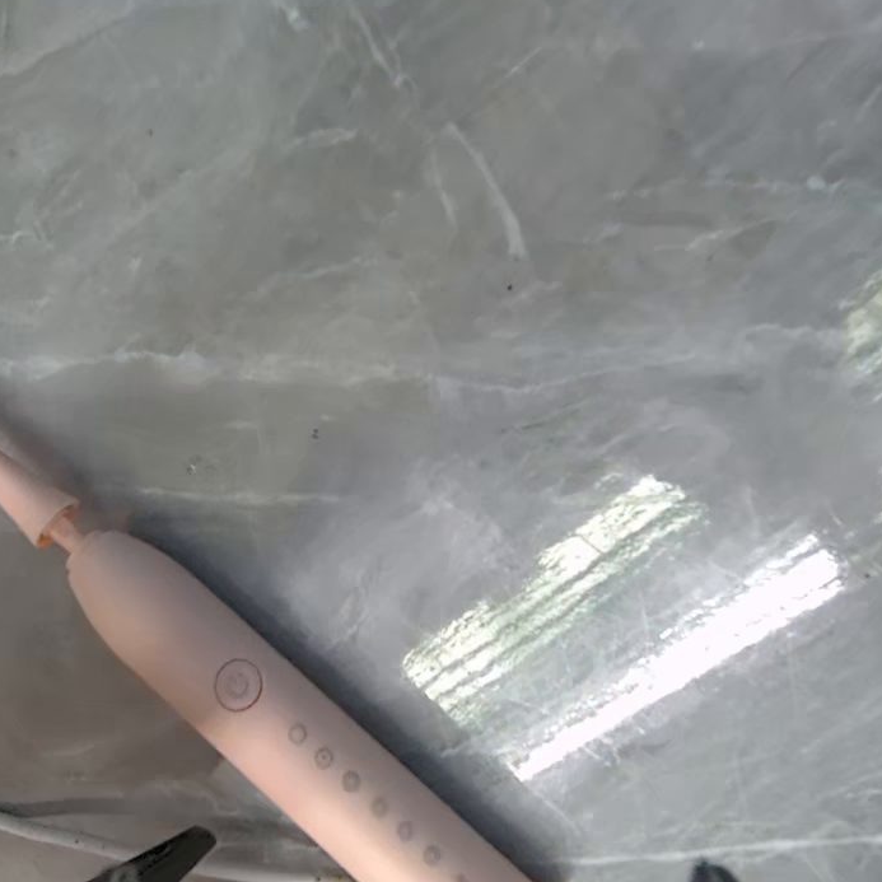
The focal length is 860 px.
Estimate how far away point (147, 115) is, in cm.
18.3
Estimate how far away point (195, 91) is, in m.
0.178
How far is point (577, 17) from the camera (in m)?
0.151
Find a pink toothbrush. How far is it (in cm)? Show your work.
Pixel: (444, 881)
Edges: (150, 686), (224, 604)
Apparent span = √((224 - 150)² + (686 - 604)²) = 110 px
Physical span ≈ 2.4 cm
Depth = focal length × physical span / apparent span = 860 × 2.4 / 110 = 18.8 cm
